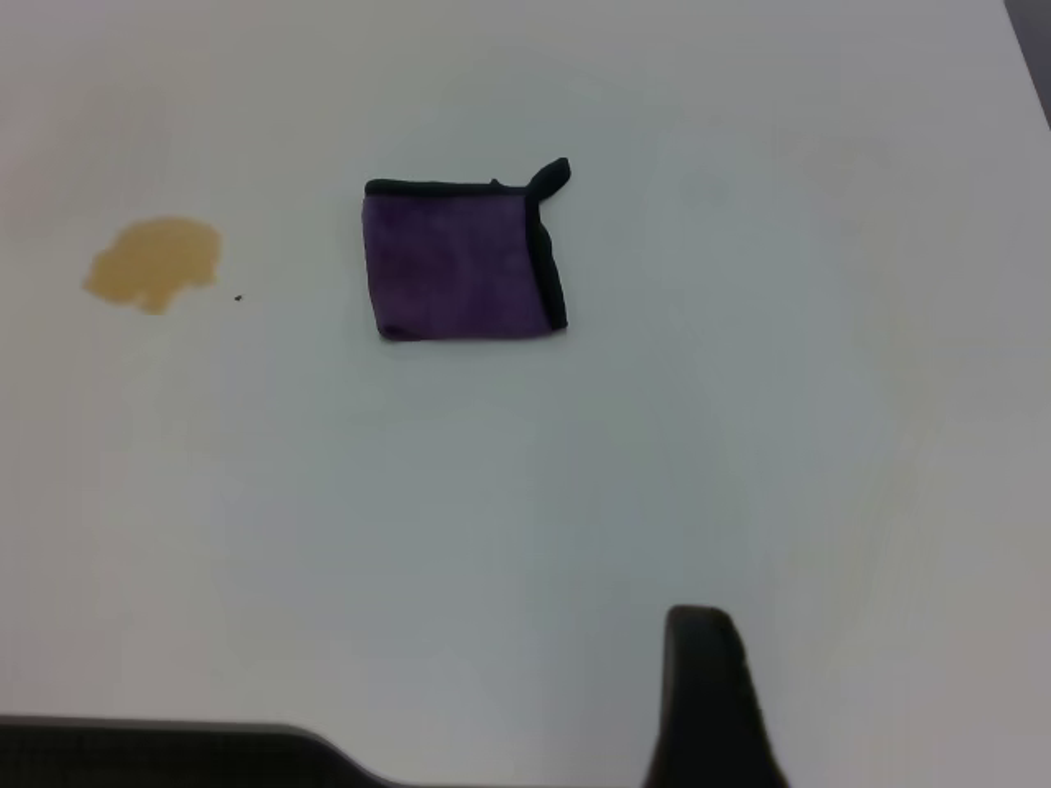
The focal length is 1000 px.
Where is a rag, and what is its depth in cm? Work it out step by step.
Position in the image: (463, 261)
Opposite edges: (367, 263), (550, 248)
Size in the image = √((550 - 367)² + (263 - 248)²) = 184 px
Actual size ≈ 11.0 cm
Distance = focal length · actual size / size in the image = 1000 · 11.0 / 184 = 59.8 cm
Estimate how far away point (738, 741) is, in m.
0.094
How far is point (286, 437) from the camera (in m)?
0.544
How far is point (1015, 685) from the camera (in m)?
0.478
